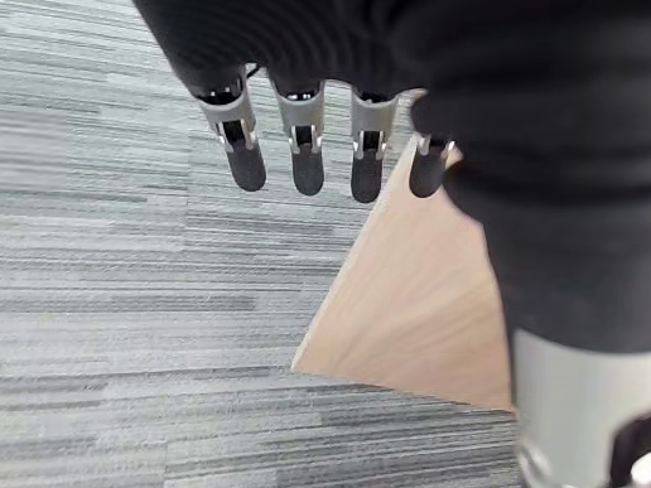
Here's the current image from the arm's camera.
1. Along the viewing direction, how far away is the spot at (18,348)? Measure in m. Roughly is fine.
about 0.46 m
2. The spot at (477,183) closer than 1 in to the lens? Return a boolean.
false
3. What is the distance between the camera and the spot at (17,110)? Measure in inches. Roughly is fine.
about 25 in
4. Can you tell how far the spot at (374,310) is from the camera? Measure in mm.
about 335 mm
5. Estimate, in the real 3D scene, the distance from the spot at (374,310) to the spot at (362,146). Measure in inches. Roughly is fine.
about 8 in
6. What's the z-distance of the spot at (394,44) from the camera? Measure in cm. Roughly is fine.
about 6 cm
